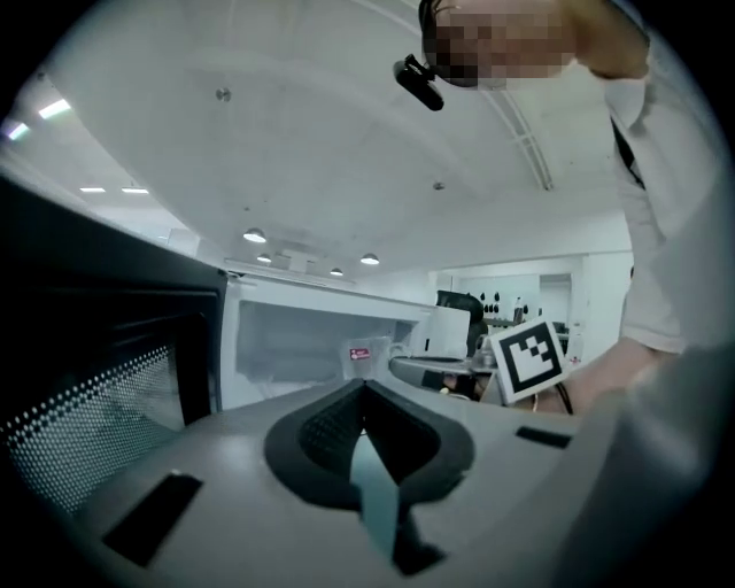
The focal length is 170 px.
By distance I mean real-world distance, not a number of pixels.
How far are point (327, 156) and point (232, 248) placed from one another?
17.463ft

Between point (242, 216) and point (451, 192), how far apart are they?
5.652 metres

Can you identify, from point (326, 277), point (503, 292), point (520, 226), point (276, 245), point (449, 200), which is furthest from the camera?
point (326, 277)

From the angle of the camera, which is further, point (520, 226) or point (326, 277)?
point (326, 277)

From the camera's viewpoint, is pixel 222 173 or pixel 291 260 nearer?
pixel 222 173

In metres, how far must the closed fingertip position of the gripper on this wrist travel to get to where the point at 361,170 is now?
3.771

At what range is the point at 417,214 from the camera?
4165 millimetres

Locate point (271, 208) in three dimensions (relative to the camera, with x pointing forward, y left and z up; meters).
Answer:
(4.168, 2.615, 2.345)

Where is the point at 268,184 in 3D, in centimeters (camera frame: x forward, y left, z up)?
(329.7, 225.9, 251.3)

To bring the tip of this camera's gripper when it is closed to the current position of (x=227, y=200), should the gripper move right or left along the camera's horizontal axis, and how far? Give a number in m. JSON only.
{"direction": "left", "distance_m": 3.685}

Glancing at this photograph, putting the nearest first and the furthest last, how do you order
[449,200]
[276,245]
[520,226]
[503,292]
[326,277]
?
[520,226]
[449,200]
[503,292]
[276,245]
[326,277]

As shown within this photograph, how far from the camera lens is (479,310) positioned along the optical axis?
918 millimetres

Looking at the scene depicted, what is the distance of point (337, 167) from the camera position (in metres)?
2.915

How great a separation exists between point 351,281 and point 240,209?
5.586 metres

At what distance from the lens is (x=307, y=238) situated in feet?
19.086

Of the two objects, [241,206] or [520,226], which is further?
[241,206]

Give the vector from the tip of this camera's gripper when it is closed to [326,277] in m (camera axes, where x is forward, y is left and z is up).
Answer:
(7.935, 1.874, 0.795)

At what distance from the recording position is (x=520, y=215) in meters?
2.538

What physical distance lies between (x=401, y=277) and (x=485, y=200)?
11.938ft

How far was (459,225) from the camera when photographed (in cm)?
359.4

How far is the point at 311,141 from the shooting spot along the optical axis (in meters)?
2.314

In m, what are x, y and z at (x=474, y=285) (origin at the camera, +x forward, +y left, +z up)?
(4.966, -3.447, 0.241)

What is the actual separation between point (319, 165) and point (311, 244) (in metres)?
3.599

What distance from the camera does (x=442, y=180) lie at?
2.858 meters

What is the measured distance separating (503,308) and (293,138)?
6341mm

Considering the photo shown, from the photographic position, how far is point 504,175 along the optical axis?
227.2 centimetres
